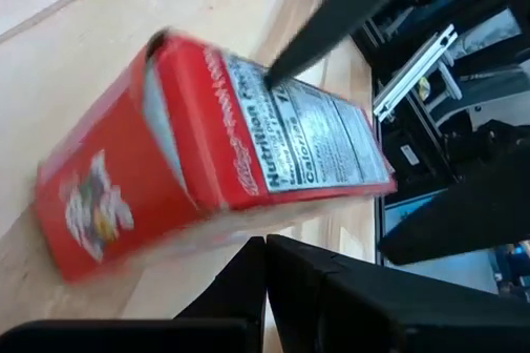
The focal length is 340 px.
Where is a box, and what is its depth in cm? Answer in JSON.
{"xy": [198, 158], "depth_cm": 6.6}
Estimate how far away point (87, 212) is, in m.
0.086
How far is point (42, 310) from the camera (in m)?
0.101
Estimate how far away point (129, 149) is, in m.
0.073
